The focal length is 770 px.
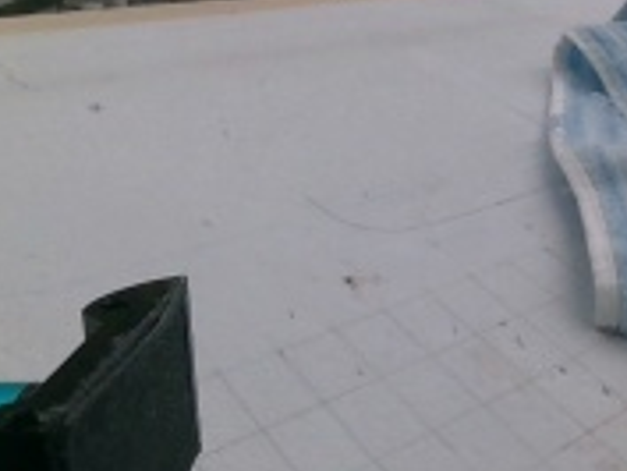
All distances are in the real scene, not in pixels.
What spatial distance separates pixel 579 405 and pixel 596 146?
0.136m

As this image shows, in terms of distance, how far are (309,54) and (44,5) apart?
1.989 metres

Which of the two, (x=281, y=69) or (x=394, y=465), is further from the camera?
(x=281, y=69)

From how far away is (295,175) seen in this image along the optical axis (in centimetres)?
31.5

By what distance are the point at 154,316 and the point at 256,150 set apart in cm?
24.3

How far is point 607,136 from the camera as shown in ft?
1.141

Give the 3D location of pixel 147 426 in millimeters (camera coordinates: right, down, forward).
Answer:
(-18, 21, 86)

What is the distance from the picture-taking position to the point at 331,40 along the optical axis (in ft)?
1.471

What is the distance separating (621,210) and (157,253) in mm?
168

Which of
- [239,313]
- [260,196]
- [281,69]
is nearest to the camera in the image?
[239,313]

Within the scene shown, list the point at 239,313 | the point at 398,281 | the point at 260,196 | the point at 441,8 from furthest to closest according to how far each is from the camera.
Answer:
the point at 441,8 → the point at 260,196 → the point at 398,281 → the point at 239,313

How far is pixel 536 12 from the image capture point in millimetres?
545

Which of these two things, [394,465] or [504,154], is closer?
[394,465]

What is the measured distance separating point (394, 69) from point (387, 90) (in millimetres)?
31

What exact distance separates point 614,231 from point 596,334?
0.043m

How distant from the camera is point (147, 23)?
1.447 ft

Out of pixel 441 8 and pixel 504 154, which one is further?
pixel 441 8

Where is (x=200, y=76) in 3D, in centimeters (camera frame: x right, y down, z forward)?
(-5.4, -7.7, 38.8)

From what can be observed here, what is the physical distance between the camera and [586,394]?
22.2 centimetres

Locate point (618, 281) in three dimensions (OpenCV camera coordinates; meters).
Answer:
(0.102, 0.015, 0.250)

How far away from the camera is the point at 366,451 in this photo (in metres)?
0.197

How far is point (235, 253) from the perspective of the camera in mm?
266

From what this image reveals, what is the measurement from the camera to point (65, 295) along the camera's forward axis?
0.790ft
